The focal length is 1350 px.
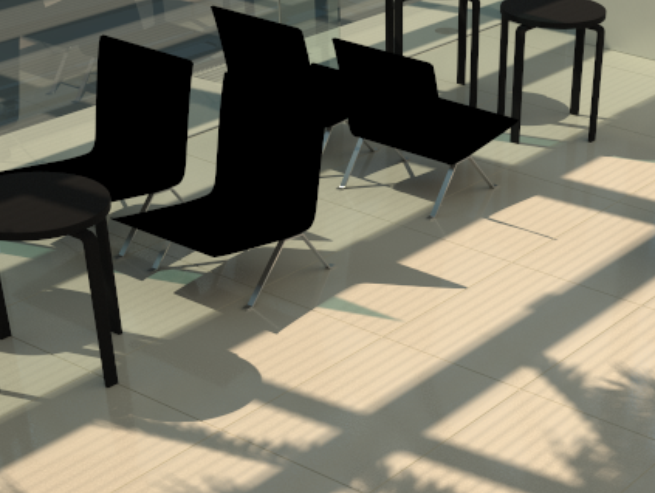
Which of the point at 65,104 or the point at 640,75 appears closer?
the point at 65,104

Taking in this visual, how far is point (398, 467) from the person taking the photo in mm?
5702

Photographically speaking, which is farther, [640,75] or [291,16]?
[640,75]

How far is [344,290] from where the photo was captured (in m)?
7.27

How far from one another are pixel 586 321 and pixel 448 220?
1.42m

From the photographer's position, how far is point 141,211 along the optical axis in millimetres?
7725

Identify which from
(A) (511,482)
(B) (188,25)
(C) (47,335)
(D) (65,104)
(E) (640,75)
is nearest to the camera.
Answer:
(A) (511,482)

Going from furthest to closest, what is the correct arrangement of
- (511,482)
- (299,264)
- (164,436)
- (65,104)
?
(65,104), (299,264), (164,436), (511,482)

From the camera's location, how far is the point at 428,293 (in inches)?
285

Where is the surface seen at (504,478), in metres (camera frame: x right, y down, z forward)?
(0.73, 0.94, 5.61)

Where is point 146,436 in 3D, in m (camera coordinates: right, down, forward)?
(-0.79, 0.81, 5.98)

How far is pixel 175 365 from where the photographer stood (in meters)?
6.56

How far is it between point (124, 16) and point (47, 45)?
1.91ft

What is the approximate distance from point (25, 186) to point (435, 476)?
7.44 ft

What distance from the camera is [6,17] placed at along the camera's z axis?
8.11m

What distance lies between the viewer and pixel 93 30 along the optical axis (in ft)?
28.1

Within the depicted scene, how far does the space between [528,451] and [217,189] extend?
266 cm

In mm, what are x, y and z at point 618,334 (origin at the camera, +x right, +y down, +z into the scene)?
(1450, 410, 6792)

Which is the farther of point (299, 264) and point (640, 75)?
point (640, 75)

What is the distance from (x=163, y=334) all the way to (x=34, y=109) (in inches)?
81.8

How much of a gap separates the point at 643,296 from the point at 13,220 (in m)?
3.17

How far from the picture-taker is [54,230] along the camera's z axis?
19.8ft

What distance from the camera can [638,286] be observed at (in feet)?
23.9
